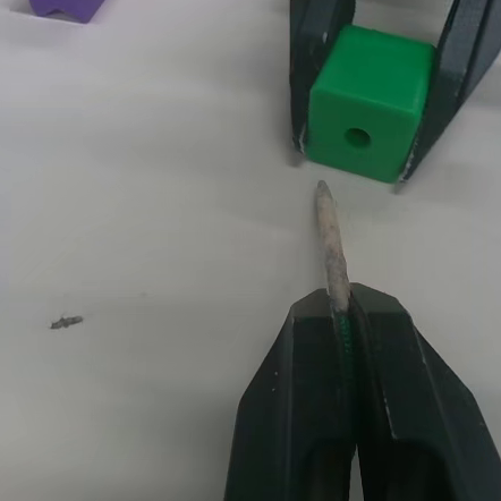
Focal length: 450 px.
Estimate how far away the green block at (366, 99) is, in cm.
12.0
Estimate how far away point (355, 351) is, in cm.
7.5
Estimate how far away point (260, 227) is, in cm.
11.9
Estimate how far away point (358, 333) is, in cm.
7.4
